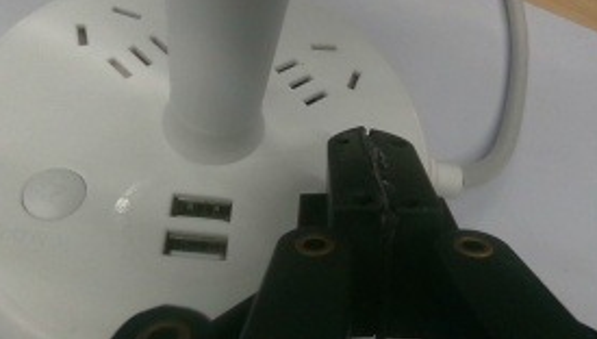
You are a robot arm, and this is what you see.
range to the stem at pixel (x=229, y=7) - 76mm
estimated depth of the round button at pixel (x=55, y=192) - 101mm
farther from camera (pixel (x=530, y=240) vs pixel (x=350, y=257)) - pixel (x=530, y=240)
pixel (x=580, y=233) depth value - 163mm
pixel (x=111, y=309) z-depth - 93mm
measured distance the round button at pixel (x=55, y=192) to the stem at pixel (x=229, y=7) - 56mm
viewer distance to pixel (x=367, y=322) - 78mm
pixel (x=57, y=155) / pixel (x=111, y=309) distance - 37mm
